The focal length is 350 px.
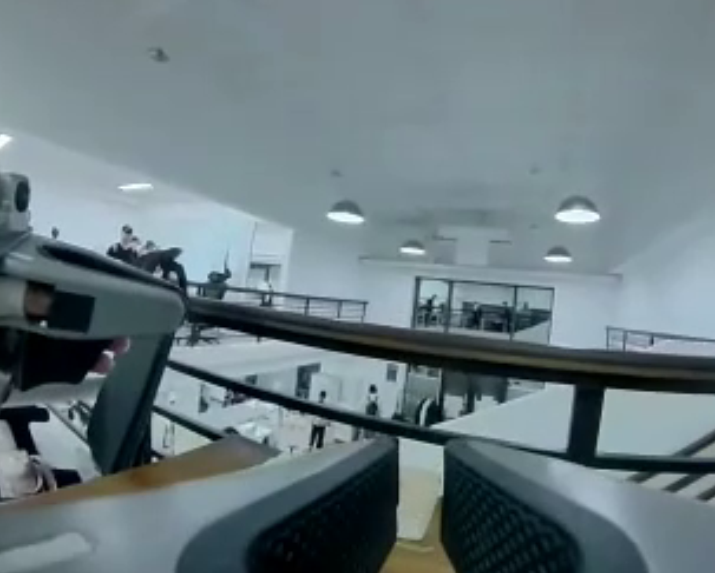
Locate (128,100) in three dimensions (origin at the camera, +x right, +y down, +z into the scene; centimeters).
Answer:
(-274.6, -209.0, 364.1)

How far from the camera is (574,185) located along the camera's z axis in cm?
423.4

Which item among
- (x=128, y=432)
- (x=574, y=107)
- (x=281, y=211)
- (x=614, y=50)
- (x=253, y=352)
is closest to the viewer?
(x=128, y=432)

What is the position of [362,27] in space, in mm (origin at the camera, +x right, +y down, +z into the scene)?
(-37, -2194, 2629)

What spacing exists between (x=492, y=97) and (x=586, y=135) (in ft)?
4.070

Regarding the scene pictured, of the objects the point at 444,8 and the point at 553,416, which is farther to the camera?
the point at 444,8

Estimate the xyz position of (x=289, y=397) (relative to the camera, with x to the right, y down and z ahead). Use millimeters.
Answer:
(-188, 298, 959)

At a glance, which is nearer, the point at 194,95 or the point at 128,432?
the point at 128,432

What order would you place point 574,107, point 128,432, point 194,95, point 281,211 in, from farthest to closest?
point 281,211 → point 194,95 → point 574,107 → point 128,432

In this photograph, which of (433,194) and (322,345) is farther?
(433,194)

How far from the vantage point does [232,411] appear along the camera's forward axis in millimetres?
4658

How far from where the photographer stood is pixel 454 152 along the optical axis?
4.144 m

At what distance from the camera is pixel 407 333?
793 millimetres

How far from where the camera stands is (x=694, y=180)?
7.530ft

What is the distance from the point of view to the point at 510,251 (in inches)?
233.09

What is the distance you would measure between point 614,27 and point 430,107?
195.7 cm

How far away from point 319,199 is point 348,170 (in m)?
0.957

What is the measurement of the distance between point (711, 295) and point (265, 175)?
5.753 metres

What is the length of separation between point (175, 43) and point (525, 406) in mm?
4219

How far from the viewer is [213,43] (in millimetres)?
2924

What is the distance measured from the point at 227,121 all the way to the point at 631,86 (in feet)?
14.496

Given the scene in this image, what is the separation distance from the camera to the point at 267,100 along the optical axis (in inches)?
143.67

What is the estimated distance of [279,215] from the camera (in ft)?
20.016
